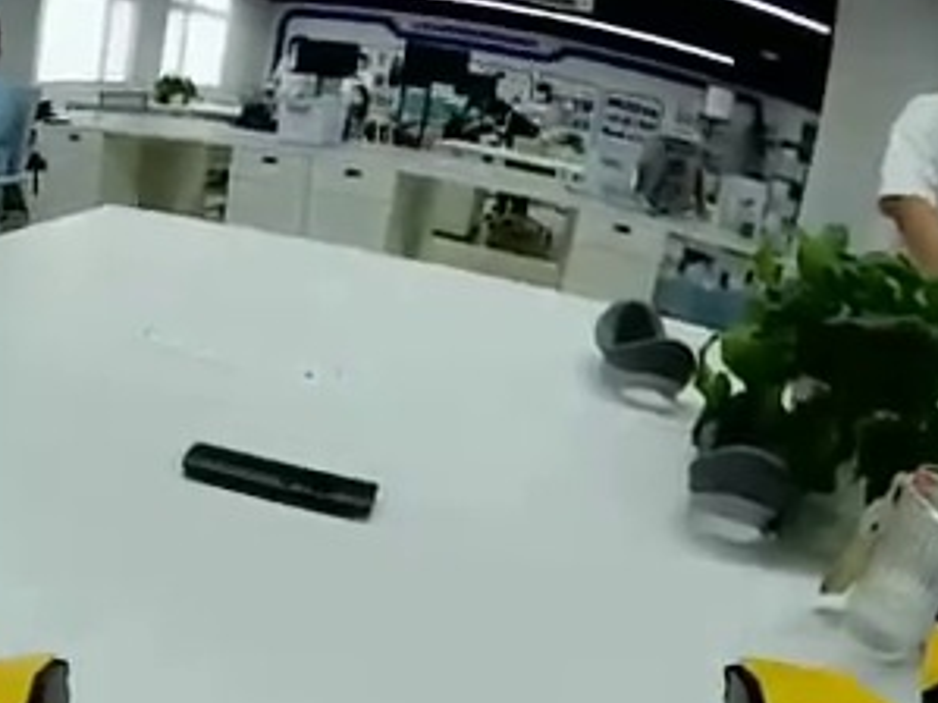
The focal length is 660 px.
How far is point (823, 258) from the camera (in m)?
0.536
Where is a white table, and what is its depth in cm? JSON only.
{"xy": [437, 682], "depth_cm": 34.5}
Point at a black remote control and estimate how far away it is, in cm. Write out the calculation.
Location: (280, 478)
Opposite edges: (182, 459), (375, 505)
Span in the image = √((375 − 182)² + (505 − 459)²) = 198 px
True span ≈ 15.2 cm
Depth = focal length × true span ÷ span in the image = 660 × 15.2 ÷ 198 = 50.7 cm
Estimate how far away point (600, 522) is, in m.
0.521
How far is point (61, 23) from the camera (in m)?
3.684
